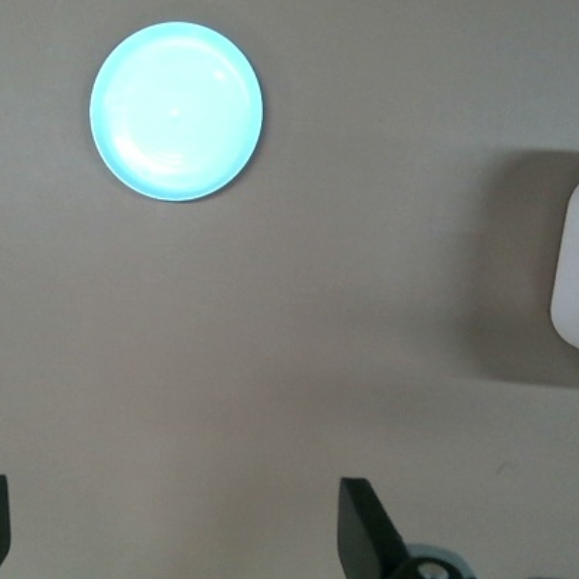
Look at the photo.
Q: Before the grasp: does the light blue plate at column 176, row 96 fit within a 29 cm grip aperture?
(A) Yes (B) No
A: A
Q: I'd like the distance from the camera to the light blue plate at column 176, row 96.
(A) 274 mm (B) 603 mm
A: B
